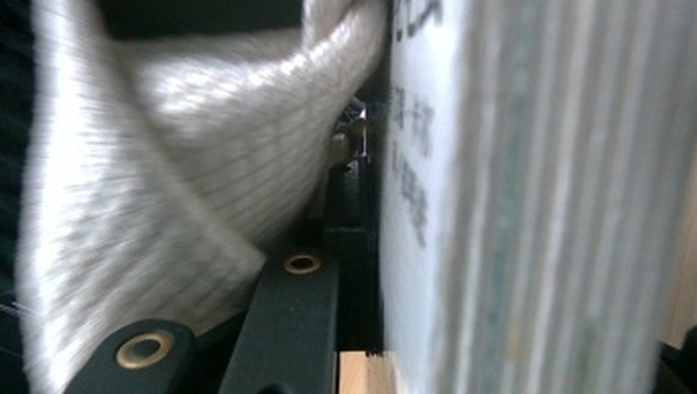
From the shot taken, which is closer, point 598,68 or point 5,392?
point 598,68

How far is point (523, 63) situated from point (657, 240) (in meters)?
0.026

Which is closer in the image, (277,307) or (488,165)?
(488,165)

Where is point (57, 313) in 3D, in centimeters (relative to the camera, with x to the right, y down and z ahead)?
(-5.4, 2.2, 8.3)

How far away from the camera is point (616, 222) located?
4.9cm

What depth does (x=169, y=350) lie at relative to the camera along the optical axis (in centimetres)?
6.4

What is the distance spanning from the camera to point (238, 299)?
0.296 ft

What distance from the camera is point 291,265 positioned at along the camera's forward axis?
88mm

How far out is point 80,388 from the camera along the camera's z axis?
57 millimetres

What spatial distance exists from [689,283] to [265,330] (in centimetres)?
19.0

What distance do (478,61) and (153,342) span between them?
61 mm

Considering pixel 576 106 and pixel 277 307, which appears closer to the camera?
pixel 576 106

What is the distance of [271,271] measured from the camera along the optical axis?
0.278ft

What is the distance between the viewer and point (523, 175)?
1.87 inches

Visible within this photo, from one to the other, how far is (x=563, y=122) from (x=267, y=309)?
5.2 centimetres

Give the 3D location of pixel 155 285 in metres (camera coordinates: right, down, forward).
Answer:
(-0.037, 0.017, 0.086)

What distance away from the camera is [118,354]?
64 millimetres

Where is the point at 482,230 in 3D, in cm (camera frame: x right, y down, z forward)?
(1.5, 0.4, 4.9)

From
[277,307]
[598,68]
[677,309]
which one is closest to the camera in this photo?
[598,68]

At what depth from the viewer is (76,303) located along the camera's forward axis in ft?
0.273

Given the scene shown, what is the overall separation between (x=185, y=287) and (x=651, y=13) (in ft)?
0.278

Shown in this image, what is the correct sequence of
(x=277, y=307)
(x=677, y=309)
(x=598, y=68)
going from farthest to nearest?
1. (x=677, y=309)
2. (x=277, y=307)
3. (x=598, y=68)

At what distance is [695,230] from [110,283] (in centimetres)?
22.1
